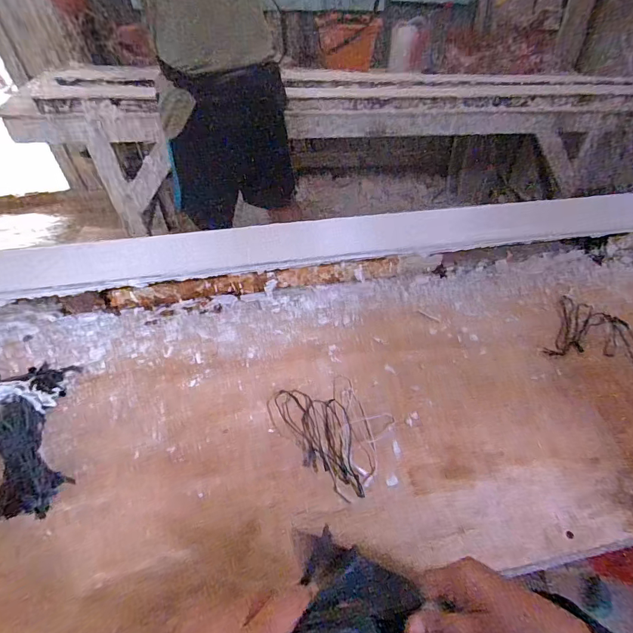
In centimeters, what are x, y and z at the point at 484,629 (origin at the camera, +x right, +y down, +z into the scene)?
(11.7, 21.8, 26.2)

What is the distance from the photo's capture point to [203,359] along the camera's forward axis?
56.8cm

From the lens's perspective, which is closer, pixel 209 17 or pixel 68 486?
pixel 68 486

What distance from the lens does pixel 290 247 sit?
2.223 feet

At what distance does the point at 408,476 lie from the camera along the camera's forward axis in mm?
445

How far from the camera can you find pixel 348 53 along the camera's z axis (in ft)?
4.97

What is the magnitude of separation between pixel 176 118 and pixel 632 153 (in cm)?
191.9

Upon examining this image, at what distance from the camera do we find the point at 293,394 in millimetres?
522

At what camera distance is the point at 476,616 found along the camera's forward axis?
0.869 ft

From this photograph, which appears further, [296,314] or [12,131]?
[12,131]

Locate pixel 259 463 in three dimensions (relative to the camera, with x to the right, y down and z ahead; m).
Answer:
(-0.065, 0.173, 0.461)

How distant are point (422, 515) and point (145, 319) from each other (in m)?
0.48

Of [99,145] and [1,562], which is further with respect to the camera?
[99,145]

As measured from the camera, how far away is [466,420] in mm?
494

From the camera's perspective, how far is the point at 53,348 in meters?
0.58

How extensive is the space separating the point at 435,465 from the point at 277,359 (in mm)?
256

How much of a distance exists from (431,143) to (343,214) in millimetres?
667

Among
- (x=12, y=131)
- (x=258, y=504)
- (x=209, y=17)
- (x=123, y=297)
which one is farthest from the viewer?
(x=12, y=131)

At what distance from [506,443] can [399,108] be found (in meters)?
1.25

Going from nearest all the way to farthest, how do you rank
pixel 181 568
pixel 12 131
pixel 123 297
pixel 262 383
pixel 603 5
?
1. pixel 181 568
2. pixel 262 383
3. pixel 123 297
4. pixel 12 131
5. pixel 603 5

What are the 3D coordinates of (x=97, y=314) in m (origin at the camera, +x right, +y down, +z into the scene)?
(-0.339, -0.003, 0.626)

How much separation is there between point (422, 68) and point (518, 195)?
33.29 inches

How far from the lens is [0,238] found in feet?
6.62
